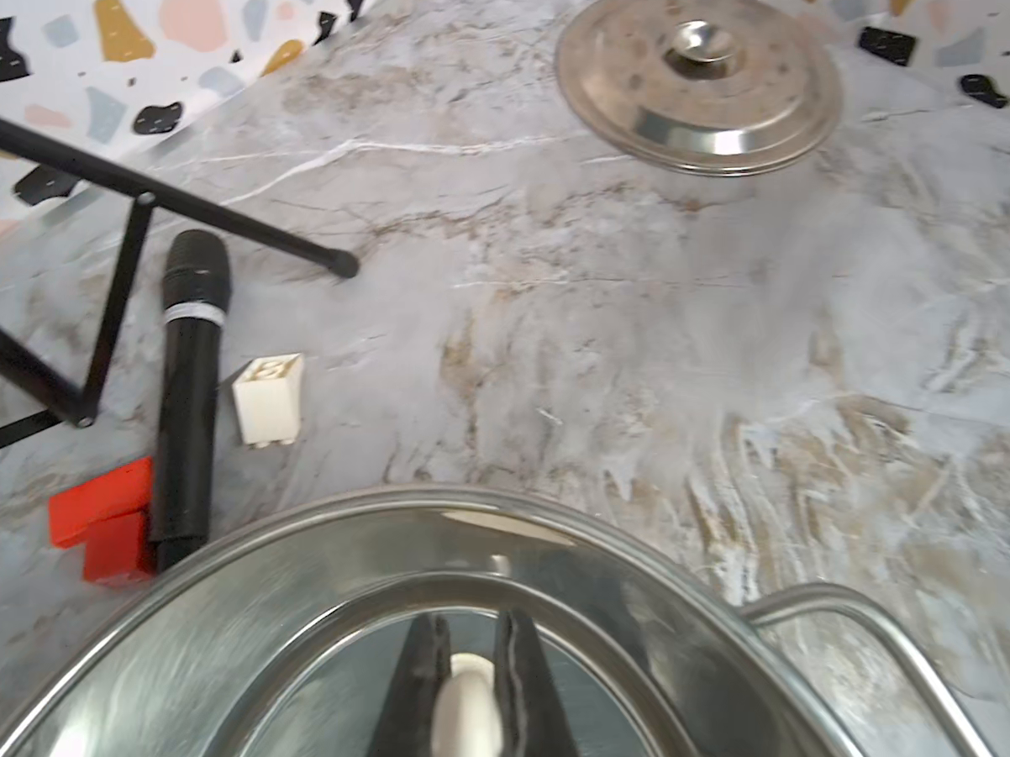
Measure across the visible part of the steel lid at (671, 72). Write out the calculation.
Actual size ≈ 26.3 cm
Edges: (558, 50), (840, 107)
Apparent size = √((840 - 558)² + (107 - 50)²) = 288 px
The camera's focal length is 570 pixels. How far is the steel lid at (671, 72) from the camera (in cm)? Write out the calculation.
Distance = focal length × actual size / apparent size = 570 × 26.3 / 288 = 52.1 cm
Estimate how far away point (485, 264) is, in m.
0.433
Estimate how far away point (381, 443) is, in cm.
36.1
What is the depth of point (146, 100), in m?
0.501
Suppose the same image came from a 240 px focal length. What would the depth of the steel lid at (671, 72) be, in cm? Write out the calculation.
Distance = focal length × actual size / apparent size = 240 × 26.3 / 288 = 21.9 cm
